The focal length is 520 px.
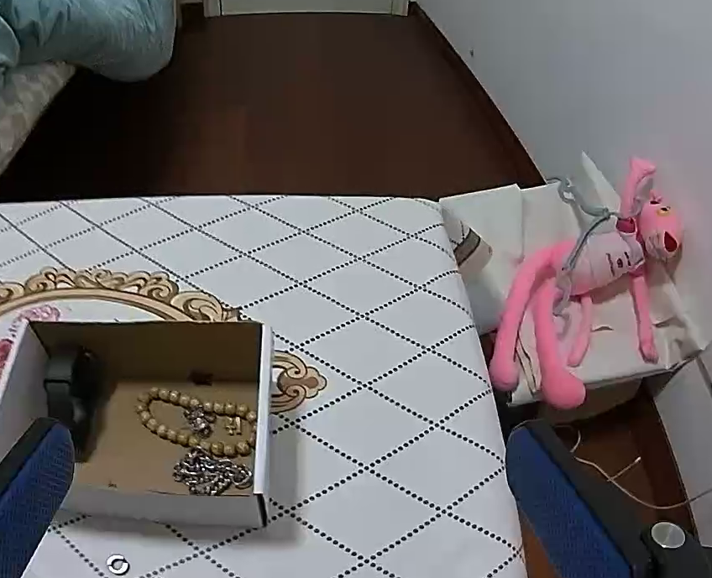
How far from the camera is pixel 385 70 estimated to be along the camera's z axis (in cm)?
175.2

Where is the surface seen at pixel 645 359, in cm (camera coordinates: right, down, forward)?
(46.8, 11.4, 73.6)

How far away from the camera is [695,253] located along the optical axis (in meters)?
0.702

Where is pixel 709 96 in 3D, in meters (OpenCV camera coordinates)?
(0.553, -0.282, 0.616)

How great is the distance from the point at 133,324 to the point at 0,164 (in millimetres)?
516

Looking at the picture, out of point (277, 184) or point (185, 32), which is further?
point (185, 32)

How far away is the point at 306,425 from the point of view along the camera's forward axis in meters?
0.368

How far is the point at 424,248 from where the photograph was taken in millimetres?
500

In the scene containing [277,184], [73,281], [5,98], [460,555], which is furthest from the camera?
[277,184]

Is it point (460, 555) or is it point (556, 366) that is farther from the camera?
point (556, 366)

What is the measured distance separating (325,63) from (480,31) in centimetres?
58.3

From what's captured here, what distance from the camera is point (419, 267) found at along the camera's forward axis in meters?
0.484

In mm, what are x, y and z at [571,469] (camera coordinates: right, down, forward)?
(41, 33, 86)

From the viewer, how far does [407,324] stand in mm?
438

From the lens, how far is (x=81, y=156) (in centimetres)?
128.7

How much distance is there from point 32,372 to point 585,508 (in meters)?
0.361

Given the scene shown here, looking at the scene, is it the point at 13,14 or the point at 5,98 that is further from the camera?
the point at 5,98

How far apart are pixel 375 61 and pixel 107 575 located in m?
1.864

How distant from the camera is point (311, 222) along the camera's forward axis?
0.512 metres

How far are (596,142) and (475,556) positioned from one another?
91.1 cm

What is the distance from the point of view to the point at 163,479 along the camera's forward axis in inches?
12.77

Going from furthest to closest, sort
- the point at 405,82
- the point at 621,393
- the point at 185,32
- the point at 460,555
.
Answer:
the point at 185,32 → the point at 405,82 → the point at 621,393 → the point at 460,555

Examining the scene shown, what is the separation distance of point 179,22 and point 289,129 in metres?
1.091
